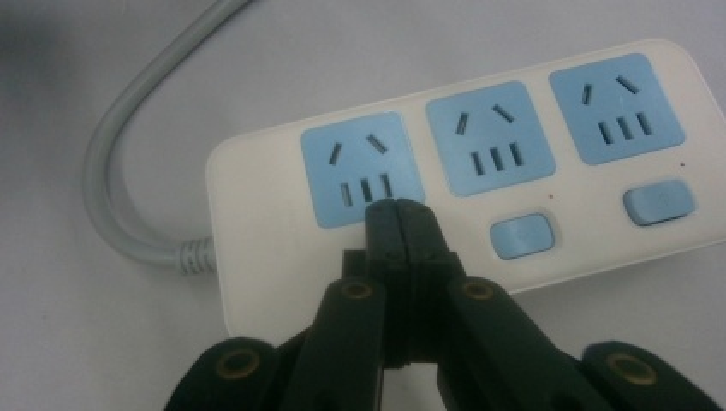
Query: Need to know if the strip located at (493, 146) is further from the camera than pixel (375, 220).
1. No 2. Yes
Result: 2
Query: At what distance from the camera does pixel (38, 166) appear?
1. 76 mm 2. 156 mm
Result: 2
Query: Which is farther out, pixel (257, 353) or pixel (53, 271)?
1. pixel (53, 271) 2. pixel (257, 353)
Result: 1
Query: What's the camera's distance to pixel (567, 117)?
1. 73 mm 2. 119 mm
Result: 2
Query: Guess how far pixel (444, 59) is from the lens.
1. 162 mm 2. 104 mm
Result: 1
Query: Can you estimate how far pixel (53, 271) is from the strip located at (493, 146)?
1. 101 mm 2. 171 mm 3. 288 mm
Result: 2
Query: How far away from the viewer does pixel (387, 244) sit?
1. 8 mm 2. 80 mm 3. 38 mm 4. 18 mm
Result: 2
